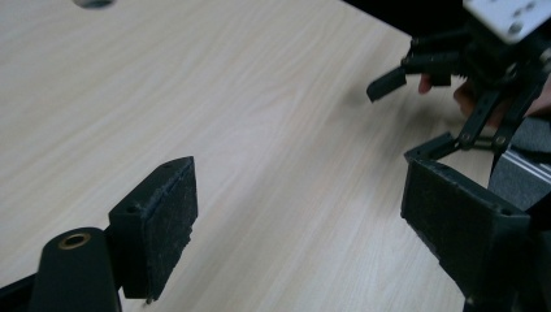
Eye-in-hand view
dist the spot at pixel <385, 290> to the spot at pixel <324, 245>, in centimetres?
~6.1 centimetres.
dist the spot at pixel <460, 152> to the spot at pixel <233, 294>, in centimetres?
~29.0 centimetres.
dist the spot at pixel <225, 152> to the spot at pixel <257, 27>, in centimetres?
~19.8 centimetres.
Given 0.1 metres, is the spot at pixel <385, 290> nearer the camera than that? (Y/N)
N.
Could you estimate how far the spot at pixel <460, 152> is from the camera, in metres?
~0.322 metres.
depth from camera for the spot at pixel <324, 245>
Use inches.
~9.5 inches.
